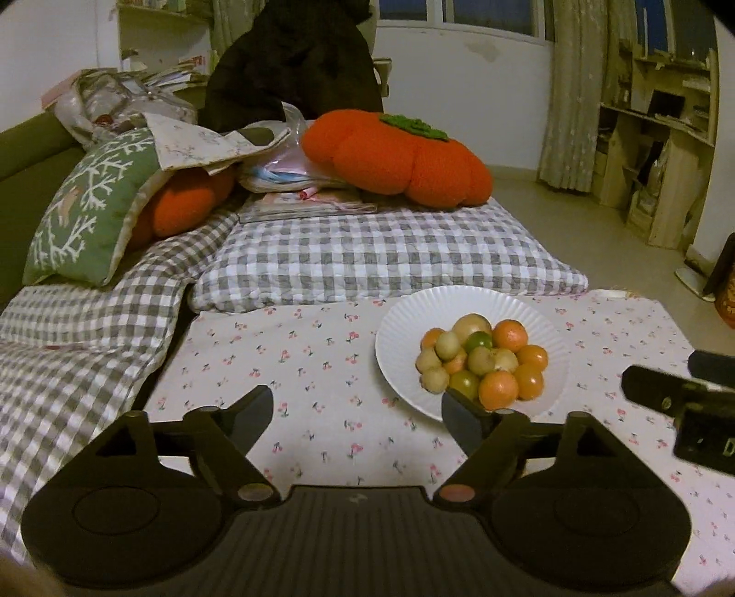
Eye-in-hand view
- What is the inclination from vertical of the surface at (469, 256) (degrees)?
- 57 deg.
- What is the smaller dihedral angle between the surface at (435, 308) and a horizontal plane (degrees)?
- 28 deg.
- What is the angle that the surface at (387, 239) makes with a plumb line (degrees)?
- 81 deg.
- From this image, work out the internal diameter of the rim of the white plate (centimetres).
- 19.9 centimeters.
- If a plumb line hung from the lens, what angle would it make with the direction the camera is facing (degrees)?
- 53 deg.
